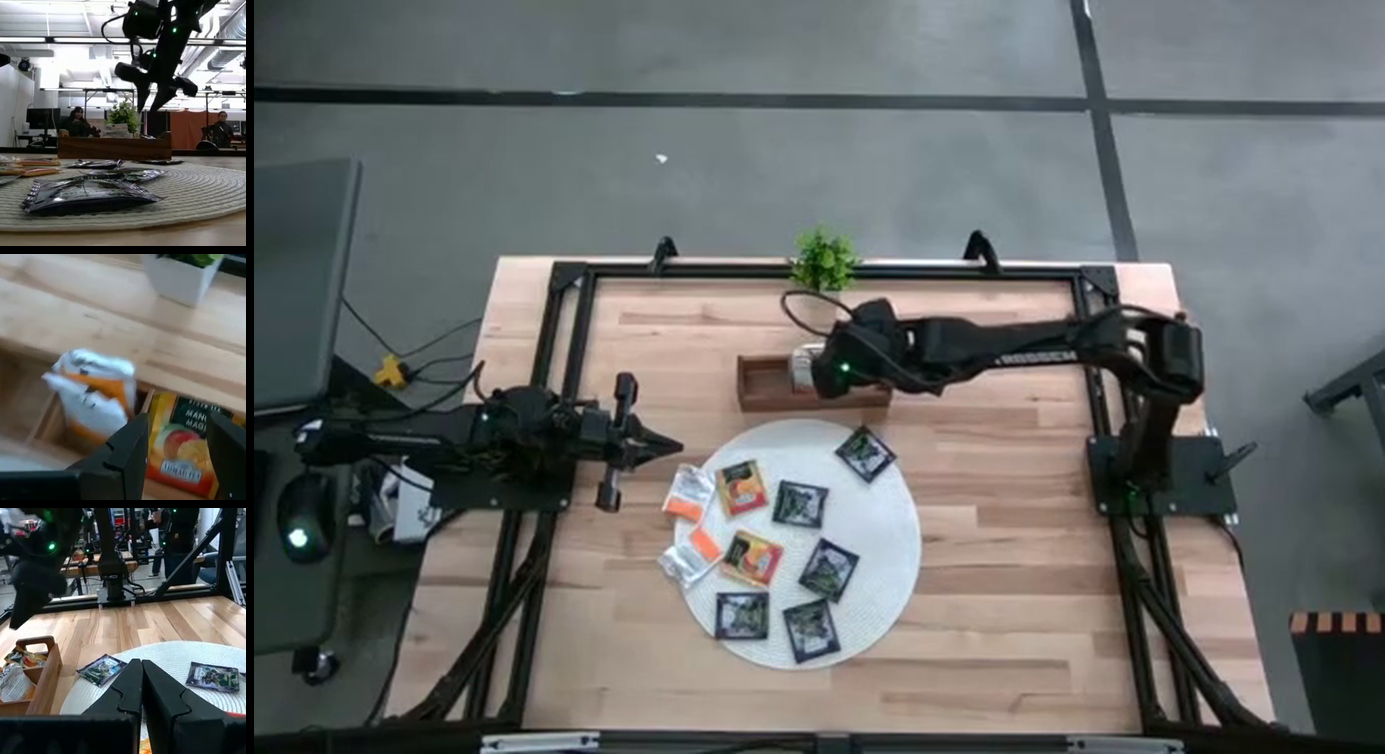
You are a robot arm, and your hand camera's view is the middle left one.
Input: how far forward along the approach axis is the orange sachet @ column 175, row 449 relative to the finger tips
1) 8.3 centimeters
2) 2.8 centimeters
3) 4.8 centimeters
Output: 3
